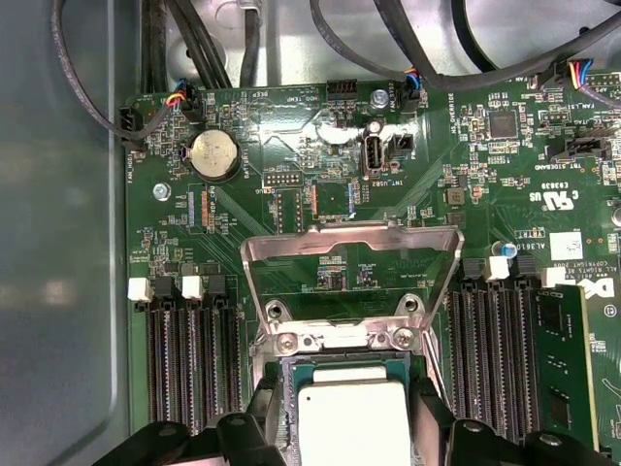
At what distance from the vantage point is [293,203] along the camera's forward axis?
6.38 inches

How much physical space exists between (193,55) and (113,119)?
4.9 cm

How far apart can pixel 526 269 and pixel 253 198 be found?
109 mm

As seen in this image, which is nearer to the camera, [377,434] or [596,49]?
[377,434]

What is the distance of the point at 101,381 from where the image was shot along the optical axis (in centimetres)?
14.4

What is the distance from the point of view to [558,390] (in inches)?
5.45

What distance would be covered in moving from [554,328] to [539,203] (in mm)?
53

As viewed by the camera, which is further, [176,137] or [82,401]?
[176,137]

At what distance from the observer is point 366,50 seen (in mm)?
180

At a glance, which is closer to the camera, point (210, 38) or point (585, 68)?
point (585, 68)

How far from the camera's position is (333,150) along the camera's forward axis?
0.163 metres

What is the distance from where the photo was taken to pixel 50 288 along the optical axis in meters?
0.120

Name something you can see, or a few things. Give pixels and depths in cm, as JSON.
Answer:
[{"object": "cpu", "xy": [351, 423], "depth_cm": 14.6}]

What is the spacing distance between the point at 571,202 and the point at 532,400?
0.271 ft

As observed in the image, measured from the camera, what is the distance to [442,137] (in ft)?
0.533

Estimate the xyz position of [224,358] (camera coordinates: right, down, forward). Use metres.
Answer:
(-0.034, 0.048, 0.156)

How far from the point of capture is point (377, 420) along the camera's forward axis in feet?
0.479

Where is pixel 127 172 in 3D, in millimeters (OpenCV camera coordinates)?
(-78, -29, 164)
